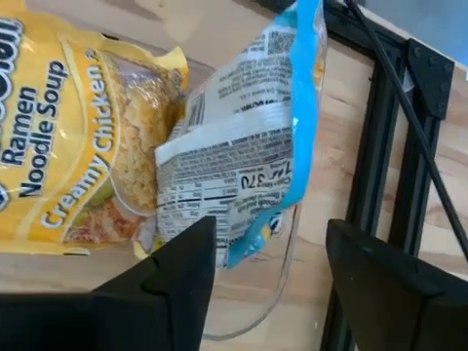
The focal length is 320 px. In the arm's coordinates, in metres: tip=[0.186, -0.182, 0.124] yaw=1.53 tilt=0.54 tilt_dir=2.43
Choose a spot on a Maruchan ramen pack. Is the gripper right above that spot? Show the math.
Maruchan ramen pack: pixel (39, 155)
Where the gripper would land: (263, 228)
Offset right in the picture ≈ -0.088 m
Offset up in the picture ≈ 0.030 m
Picture right, in the arm's axes = (cos(yaw), sin(yaw)) = (cos(1.53), sin(1.53)) = (0.041, 0.999)
Picture up, in the arm's axes = (-sin(yaw), cos(yaw)) = (-0.999, 0.041)
Move = offset right × picture right + offset up × picture up = -0.088 × (0.041, 0.999) + 0.030 × (-0.999, 0.041) = (-0.034, -0.087) m
New position = tip + move = (0.186, -0.182) + (-0.034, -0.087) = (0.152, -0.269) m
Length of the move = √((-0.034)² + (-0.087)²) = 0.093 m
Lined up (within 0.02 m)? 0.093 ≥ 0.02, so no
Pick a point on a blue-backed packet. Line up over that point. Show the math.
Blue-backed packet: pixel (244, 136)
Where the gripper would land: (263, 228)
Offset right in the picture ≈ -0.006 m
Offset up in the picture ≈ 0.035 m
Picture right, in the arm's axes = (cos(yaw), sin(yaw)) = (cos(1.53), sin(1.53)) = (0.041, 0.999)
Picture up, in the arm's axes = (-sin(yaw), cos(yaw)) = (-0.999, 0.041)
Move = offset right × picture right + offset up × picture up = -0.006 × (0.041, 0.999) + 0.035 × (-0.999, 0.041) = (-0.035, -0.005) m
New position = tip + move = (0.186, -0.182) + (-0.035, -0.005) = (0.151, -0.187) m
Length of the move = √((-0.035)² + (-0.005)²) = 0.035 m
Lined up already (within 0.02 m)? 0.035 ≥ 0.02, so no
